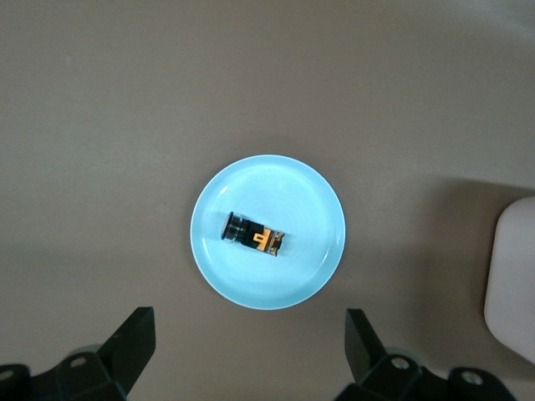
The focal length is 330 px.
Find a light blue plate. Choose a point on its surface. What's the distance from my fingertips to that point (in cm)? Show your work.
Where the fingertips would meet: at (249, 326), depth ≈ 16.4 cm
Light blue plate: at (276, 191), depth ≈ 40.1 cm
Forward = object depth − fingertip depth = 40.1 − 16.4 = 23.7 cm
Right of the fingertips ≈ 1.8 cm
Down from the fingertips ≈ -7.7 cm
Total distance = √(forward² + right² + down²) = √(23.7² + 1.8² + (-7.7)²) = 25.0 cm
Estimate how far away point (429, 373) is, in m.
0.11
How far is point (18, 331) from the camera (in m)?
0.38
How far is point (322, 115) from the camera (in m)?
0.41
